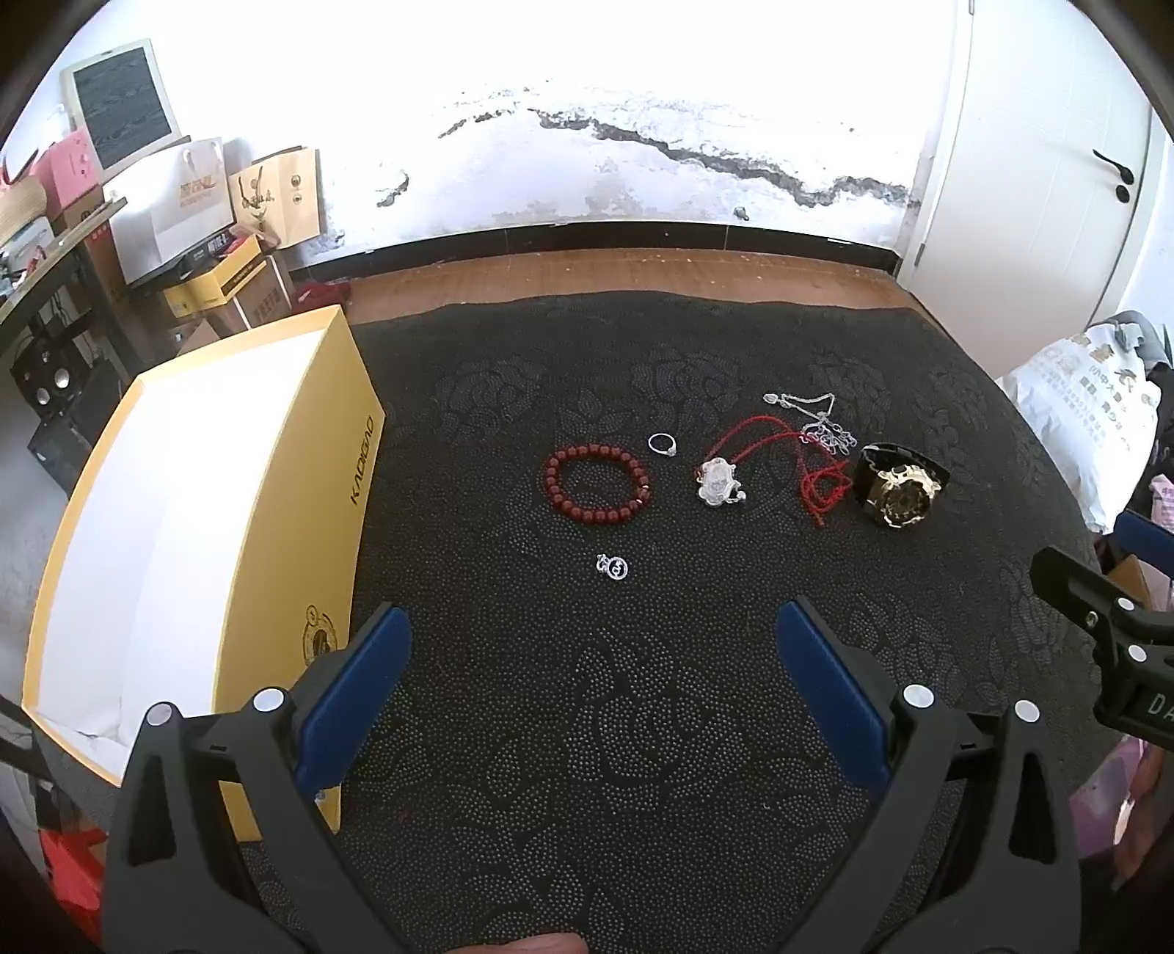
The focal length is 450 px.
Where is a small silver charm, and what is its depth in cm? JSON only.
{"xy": [719, 488], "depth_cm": 28.1}
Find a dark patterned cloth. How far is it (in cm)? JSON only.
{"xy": [588, 753], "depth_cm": 19.5}
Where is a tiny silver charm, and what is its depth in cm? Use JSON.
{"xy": [613, 568], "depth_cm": 25.6}
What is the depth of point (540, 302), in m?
0.44
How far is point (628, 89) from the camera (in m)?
1.01
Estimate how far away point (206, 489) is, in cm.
17.3
